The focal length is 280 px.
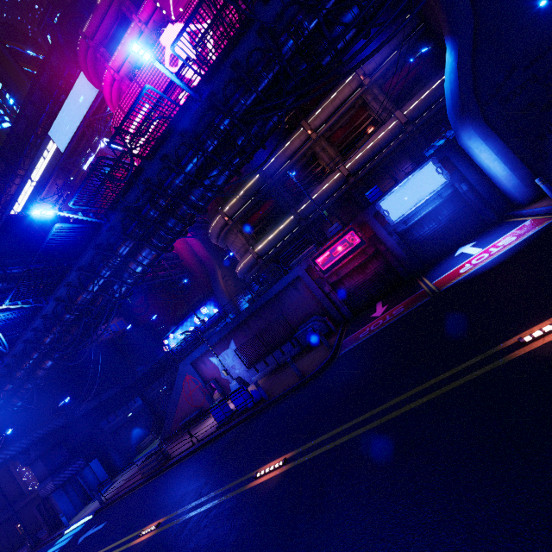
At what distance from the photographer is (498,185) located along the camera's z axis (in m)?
13.4

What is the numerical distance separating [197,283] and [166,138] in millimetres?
26548

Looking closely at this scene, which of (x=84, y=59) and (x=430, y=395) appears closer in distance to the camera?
(x=430, y=395)

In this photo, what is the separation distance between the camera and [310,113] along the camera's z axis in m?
22.5

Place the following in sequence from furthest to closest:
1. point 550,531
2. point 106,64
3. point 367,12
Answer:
point 106,64 → point 367,12 → point 550,531

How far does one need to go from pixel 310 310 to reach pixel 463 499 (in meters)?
15.1

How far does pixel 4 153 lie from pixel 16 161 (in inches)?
90.5

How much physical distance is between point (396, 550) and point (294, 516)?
2.54 metres

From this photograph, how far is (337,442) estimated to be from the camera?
6.77 m

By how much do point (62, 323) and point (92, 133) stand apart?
113 feet

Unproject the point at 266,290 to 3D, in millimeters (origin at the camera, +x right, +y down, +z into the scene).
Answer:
(-714, 1025, 19875)

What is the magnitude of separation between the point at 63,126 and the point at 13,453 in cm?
4009

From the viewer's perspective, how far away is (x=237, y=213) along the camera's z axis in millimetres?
25297

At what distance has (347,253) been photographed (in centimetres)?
1700

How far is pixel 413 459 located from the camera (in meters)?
4.75

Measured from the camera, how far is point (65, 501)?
23.4 metres

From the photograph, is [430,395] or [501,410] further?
[430,395]

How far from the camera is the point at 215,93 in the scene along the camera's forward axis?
461 inches

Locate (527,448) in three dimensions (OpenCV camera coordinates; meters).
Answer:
(3.32, 2.27, 3.65)

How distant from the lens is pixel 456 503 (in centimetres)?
365

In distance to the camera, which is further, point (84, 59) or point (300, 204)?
point (84, 59)

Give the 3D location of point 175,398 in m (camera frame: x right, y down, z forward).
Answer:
(-8.61, 10.53, 23.66)

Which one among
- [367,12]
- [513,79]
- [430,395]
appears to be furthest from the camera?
[513,79]
